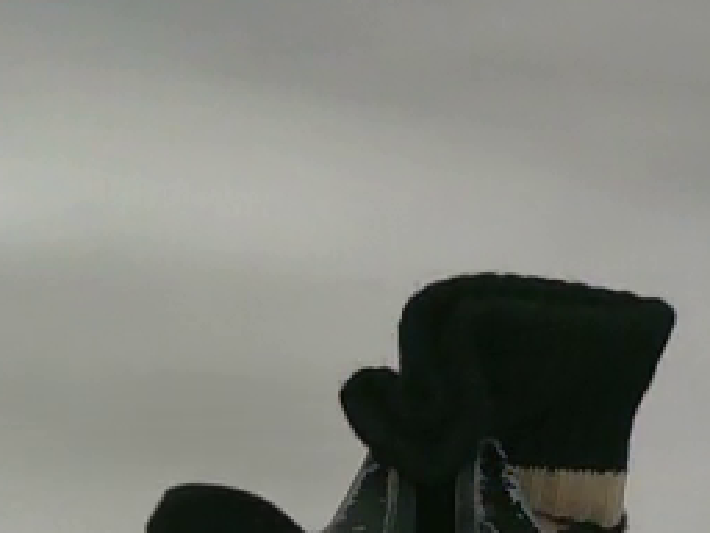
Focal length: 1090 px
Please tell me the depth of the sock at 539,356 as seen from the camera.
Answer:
About 14.0 cm
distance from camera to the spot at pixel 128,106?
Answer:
About 52.9 cm
